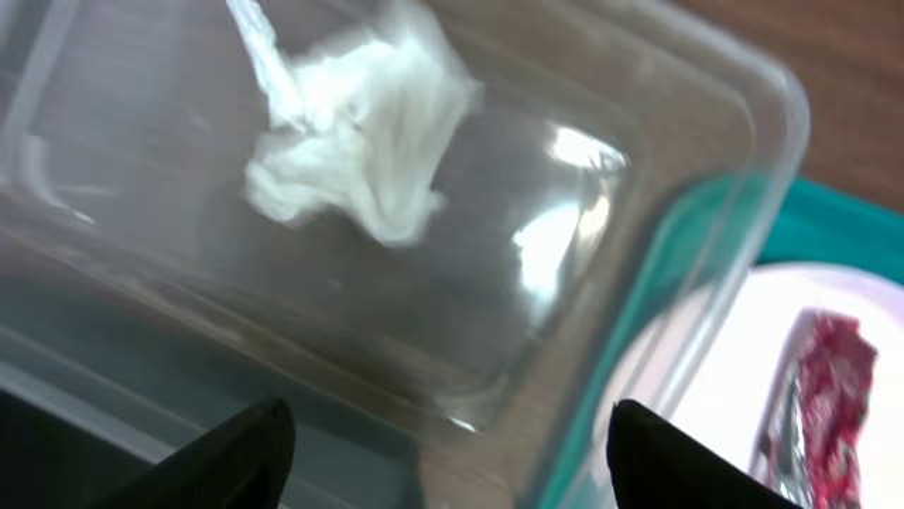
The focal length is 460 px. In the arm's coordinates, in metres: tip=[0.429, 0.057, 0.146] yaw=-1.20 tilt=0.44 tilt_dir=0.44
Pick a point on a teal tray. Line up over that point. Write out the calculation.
Teal tray: pixel (834, 228)
Going straight down, the gripper lands at: (460, 315)
Offset right in the picture: about 0.194 m
Offset up in the picture: about 0.048 m
Picture right, in the arm's axes = (cos(yaw), sin(yaw)) = (cos(-1.20), sin(-1.20)) = (0.362, -0.932)
Picture up, in the arm's axes = (-sin(yaw), cos(yaw)) = (0.932, 0.362)
Move = offset right * picture right + offset up * picture up = 0.194 * (0.362, -0.932) + 0.048 * (0.932, 0.362) = (0.115, -0.163) m
Target = tip + move = (0.429, 0.057) + (0.115, -0.163) = (0.544, -0.106) m
Length of the move = sqrt(0.115^2 + (-0.163)^2) = 0.199 m
Lined up to begin with (within 0.02 m)? 0.199 >= 0.02, so no
